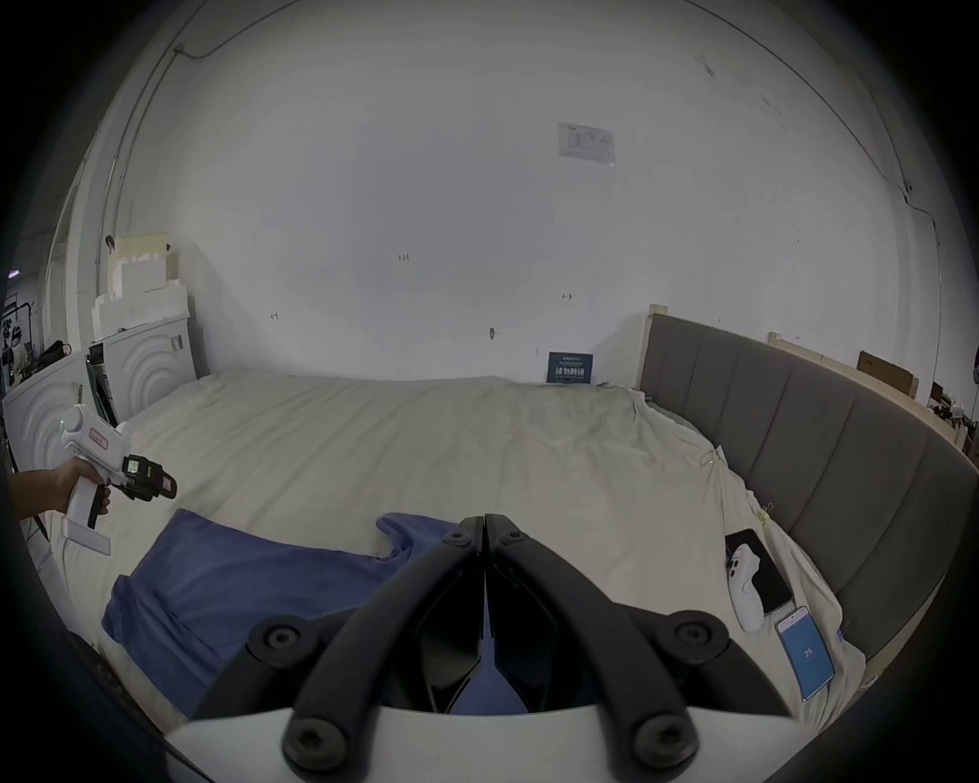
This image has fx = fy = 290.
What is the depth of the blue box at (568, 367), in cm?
118.0
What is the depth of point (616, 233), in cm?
92.5
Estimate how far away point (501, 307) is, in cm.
104.2
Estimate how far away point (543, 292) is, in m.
1.019
